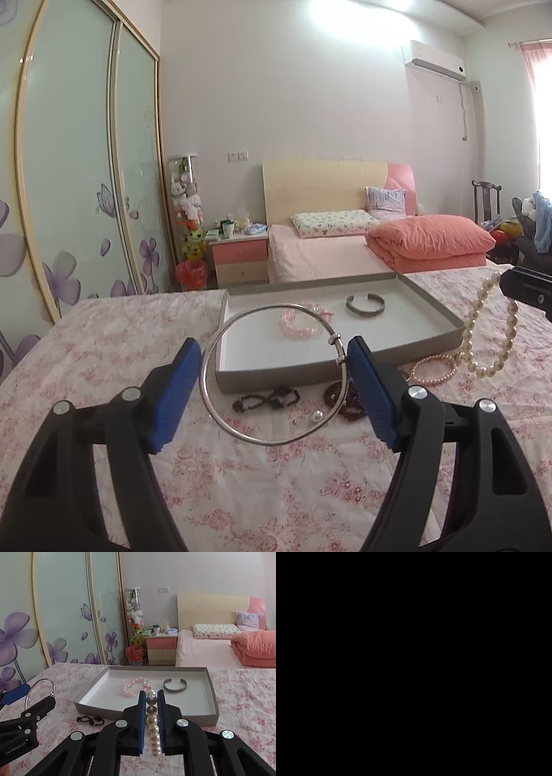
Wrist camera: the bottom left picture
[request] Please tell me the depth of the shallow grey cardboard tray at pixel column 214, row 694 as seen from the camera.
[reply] 29.6 centimetres.
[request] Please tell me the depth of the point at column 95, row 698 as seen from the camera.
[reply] 39.1 centimetres.
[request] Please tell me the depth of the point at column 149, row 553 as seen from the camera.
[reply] 183.5 centimetres.
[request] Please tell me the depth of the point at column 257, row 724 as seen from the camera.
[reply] 21.0 centimetres.
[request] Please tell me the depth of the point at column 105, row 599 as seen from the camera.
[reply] 179.5 centimetres.
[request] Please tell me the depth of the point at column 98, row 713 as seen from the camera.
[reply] 31.3 centimetres.
